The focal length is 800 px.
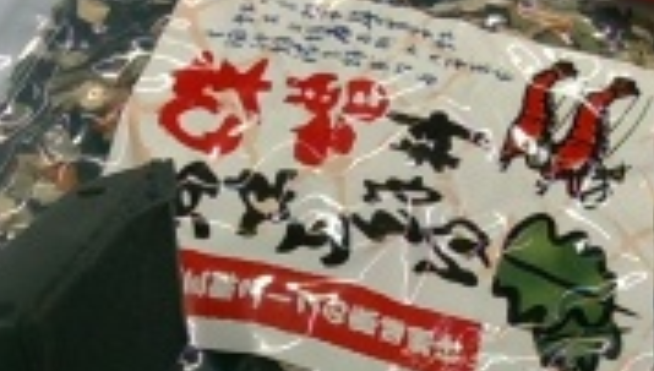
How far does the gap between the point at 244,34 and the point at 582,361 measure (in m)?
0.107

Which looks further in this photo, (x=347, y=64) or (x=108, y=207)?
(x=347, y=64)

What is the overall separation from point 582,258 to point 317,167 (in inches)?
2.31

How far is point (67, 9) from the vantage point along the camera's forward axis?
0.196m

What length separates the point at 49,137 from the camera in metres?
0.174

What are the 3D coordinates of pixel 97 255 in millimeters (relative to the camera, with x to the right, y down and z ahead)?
(-24, 7, 86)

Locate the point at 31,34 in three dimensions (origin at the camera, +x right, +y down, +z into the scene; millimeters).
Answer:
(-67, -34, 192)

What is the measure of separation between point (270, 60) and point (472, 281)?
7.1 cm

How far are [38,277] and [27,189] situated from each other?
0.093 m

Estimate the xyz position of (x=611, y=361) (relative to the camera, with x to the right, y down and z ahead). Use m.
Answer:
(0.055, 0.034, 0.147)

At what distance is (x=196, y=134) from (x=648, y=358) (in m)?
0.104

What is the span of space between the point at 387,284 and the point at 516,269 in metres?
0.027

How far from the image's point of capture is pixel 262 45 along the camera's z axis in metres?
0.191

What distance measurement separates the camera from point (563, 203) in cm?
16.8

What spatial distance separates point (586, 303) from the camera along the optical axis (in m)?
0.154

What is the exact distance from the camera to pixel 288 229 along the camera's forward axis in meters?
0.162

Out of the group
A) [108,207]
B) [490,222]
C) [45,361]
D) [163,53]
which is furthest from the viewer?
[163,53]

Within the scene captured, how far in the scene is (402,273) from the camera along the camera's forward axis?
0.513 feet

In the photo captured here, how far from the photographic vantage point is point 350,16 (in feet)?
0.650

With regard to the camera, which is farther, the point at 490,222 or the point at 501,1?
the point at 501,1

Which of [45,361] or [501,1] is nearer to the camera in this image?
[45,361]

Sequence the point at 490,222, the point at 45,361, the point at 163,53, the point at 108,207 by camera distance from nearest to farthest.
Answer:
1. the point at 45,361
2. the point at 108,207
3. the point at 490,222
4. the point at 163,53

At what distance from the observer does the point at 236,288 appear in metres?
0.153
